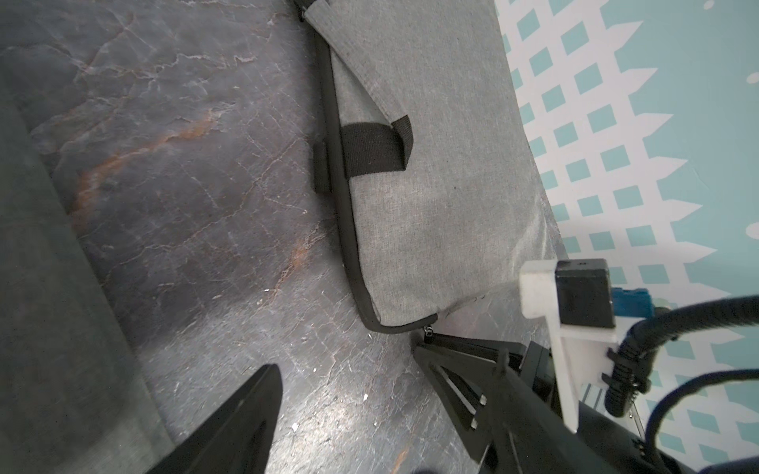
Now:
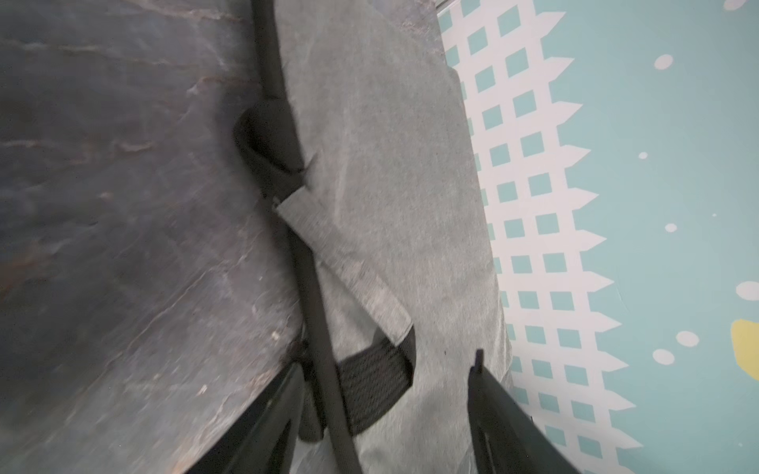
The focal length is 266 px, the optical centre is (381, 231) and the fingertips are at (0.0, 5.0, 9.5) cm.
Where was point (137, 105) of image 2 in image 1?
[243, 33]
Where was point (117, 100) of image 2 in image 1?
[231, 31]
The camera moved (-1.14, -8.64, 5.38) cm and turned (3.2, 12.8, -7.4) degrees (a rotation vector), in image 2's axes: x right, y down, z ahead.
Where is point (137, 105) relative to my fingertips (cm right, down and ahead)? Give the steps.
In image 1: (243, 33)
Lens distortion: small, but non-square pixels can throw off triangulation
Depth ≈ 12.6 cm
Right of the camera ≈ -11.6 cm
Down from the camera ≈ -5.6 cm
From the fingertips = (right, down, depth) - fingertips = (-11.6, -5.6, 12.6) - (0.0, 5.0, 9.5) = (-11.6, -10.6, 3.1) cm
Between the fingers? no
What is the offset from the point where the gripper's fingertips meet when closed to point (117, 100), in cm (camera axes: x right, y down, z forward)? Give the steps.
In image 1: (231, 31)
Lens distortion: small, but non-square pixels can throw off triangulation
Depth ≈ 12.1 cm
Right of the camera ≈ -12.1 cm
Down from the camera ≈ -5.6 cm
From the fingertips = (right, down, depth) - fingertips = (-12.1, -5.6, 12.1) - (0.0, 5.0, 9.5) = (-12.1, -10.6, 2.6) cm
Between the fingers? no
